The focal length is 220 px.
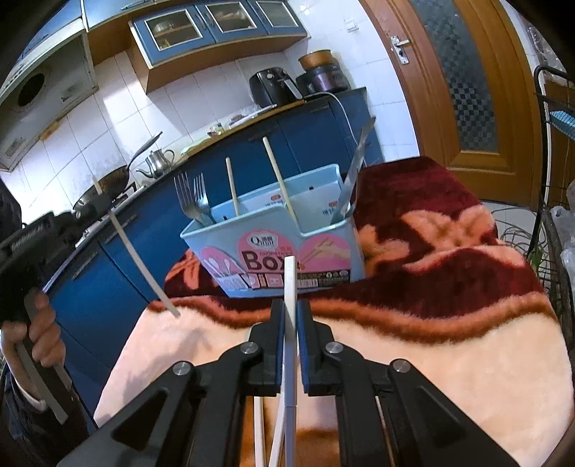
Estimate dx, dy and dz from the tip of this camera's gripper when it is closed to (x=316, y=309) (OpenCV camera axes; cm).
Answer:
(2.7, 2.3, 8.4)

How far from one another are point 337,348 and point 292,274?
6.7 cm

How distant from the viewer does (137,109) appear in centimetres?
82.6

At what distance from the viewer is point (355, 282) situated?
0.219 m

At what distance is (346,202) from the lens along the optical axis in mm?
178

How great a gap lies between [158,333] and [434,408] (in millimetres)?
355

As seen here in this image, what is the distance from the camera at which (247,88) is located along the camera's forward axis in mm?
1168

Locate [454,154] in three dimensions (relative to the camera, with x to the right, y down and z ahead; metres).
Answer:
(0.962, -0.550, 0.919)

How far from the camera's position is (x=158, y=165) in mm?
934

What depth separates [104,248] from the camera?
1.814ft

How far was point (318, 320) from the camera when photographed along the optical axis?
0.661 feet

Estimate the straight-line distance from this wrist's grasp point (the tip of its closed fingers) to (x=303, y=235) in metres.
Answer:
0.085

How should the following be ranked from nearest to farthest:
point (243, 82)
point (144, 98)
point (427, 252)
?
point (427, 252), point (144, 98), point (243, 82)

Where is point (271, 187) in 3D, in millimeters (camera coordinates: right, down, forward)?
(-18, -70, 241)

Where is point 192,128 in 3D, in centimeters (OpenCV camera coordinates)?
(-56.1, -70.8, 105.6)

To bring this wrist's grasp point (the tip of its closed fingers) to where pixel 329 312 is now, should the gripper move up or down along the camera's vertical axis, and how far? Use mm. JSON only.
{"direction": "down", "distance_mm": 24}

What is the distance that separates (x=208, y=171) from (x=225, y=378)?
789 millimetres

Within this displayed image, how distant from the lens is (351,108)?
1094 mm

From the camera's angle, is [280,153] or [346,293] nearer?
[346,293]

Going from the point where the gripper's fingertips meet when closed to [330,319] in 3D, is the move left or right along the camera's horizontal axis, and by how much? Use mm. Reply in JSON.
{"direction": "right", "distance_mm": 39}

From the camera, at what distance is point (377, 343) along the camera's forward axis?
15.6 centimetres

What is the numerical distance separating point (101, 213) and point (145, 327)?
252mm

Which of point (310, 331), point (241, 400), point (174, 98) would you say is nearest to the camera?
point (241, 400)

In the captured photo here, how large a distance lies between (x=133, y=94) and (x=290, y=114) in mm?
930

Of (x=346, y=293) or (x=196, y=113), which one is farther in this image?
(x=196, y=113)

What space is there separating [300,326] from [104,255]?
78.2 centimetres

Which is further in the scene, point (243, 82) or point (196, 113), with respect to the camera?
point (243, 82)
